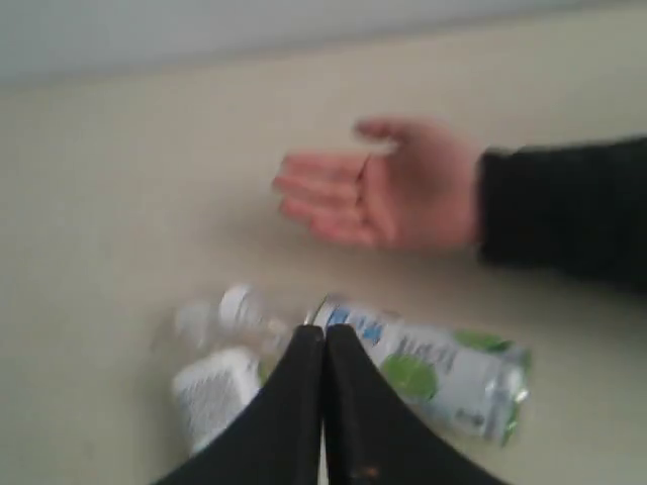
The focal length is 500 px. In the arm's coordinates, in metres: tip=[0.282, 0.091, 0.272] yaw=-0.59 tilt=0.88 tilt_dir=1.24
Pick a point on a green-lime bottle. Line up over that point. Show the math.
Green-lime bottle: pixel (435, 369)
Going straight down, the gripper lands at: (431, 447)
Error right in the image ~ 0.012 m
Error up in the image ~ 0.042 m
Image right, in the arm's axes = (cos(yaw), sin(yaw)) = (cos(-0.59), sin(-0.59)) = (0.831, -0.556)
Image up, in the arm's axes = (-sin(yaw), cos(yaw)) = (0.556, 0.831)
Move = error right * image right + error up * image up = 0.012 * (0.831, -0.556) + 0.042 * (0.556, 0.831) = (0.033, 0.028) m
Target = tip + move = (0.282, 0.091) + (0.033, 0.028) = (0.315, 0.119) m
Distance to move = sqrt(0.033**2 + 0.028**2) = 0.043 m
Lined up before the move (within 0.02 m)? 0.043 >= 0.02, so no
